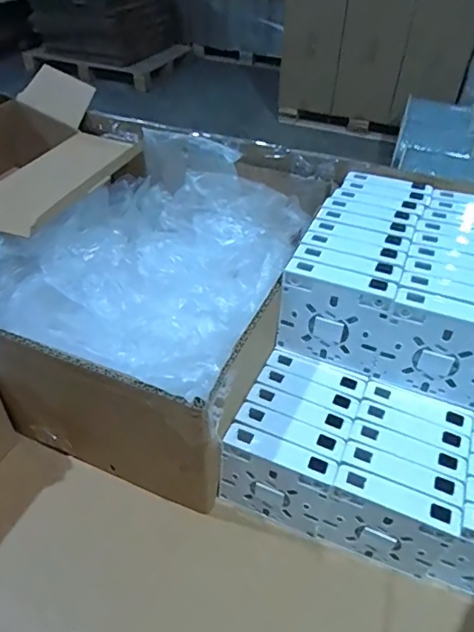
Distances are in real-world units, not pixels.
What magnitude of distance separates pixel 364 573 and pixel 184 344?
227mm

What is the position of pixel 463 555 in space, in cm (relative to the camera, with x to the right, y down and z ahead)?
(16.1, 17.0, 33.6)

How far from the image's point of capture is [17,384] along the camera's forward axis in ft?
1.24

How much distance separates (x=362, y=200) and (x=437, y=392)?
190 mm

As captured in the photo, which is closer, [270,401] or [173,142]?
[270,401]

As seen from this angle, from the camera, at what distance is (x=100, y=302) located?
38.9 centimetres

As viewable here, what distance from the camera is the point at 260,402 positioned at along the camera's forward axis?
1.262 ft

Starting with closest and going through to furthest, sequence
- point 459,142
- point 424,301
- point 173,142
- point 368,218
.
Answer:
1. point 424,301
2. point 368,218
3. point 173,142
4. point 459,142

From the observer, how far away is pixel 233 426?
14.36 inches

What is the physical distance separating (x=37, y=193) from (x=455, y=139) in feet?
7.50

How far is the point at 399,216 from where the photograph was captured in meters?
0.43

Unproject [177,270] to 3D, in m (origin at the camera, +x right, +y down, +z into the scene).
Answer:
(-0.054, -0.042, 0.431)

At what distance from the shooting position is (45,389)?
369 millimetres

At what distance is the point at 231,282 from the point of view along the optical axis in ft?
1.54

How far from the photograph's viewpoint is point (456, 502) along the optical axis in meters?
0.33

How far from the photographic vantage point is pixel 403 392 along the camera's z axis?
15.62 inches

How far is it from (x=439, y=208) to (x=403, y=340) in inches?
6.18

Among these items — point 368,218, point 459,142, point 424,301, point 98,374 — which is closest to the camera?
point 98,374

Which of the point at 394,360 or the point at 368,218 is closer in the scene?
the point at 394,360

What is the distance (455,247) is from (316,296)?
0.434 ft

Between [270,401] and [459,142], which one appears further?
[459,142]

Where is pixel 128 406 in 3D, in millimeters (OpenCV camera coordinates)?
(-76, 63, 331)

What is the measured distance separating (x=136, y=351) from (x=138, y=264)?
0.497ft
